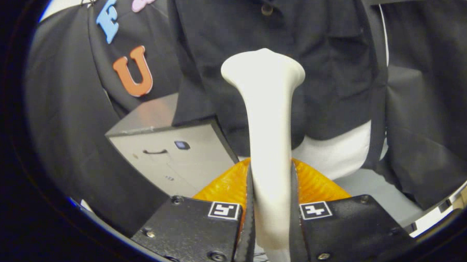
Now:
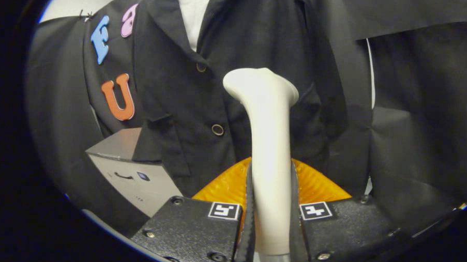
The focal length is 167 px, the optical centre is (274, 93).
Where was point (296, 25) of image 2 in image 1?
out of view
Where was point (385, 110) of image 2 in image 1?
[398, 69]
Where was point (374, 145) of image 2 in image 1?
[391, 102]
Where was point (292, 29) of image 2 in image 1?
out of view
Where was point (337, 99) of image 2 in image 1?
[372, 47]
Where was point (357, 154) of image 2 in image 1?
[375, 111]
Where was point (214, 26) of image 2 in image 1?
out of view
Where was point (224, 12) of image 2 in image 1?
out of view
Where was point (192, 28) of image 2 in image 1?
out of view
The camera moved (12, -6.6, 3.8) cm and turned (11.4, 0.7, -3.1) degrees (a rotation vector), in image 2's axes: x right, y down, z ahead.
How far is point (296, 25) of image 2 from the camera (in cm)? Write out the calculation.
Same point in image 1: out of view, so can't triangulate
Estimated depth ≈ 27.1 cm
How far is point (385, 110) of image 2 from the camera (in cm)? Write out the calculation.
Same point in image 1: (398, 69)
Lens distortion: too large to triangulate
Estimated depth ≈ 67.0 cm
